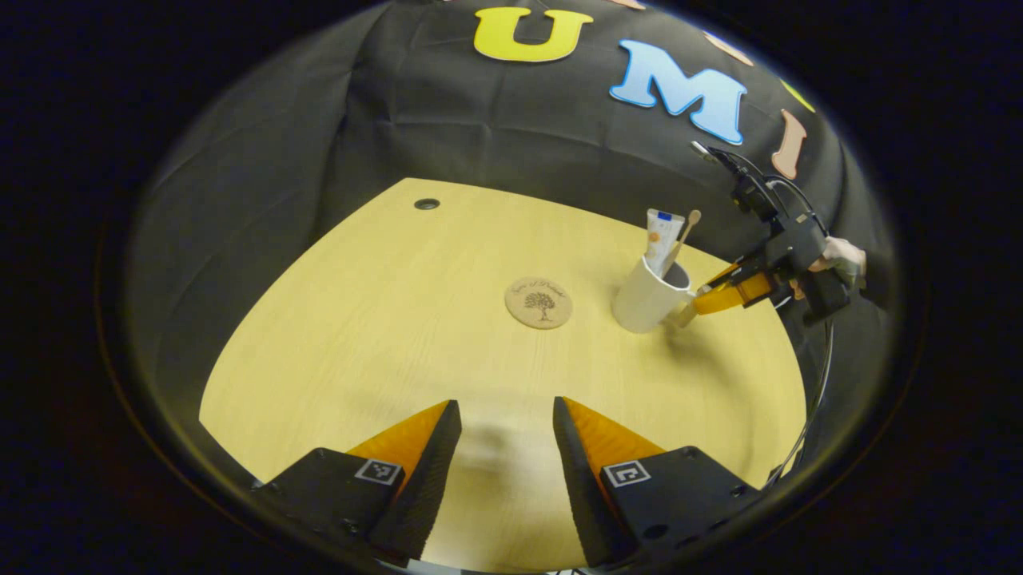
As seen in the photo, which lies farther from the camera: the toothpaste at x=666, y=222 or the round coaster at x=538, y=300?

Comparing the round coaster at x=538, y=300 and the toothpaste at x=666, y=222, the more distant object is the round coaster.

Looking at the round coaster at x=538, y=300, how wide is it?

The real-world width of the round coaster at x=538, y=300 is close to 101 mm.

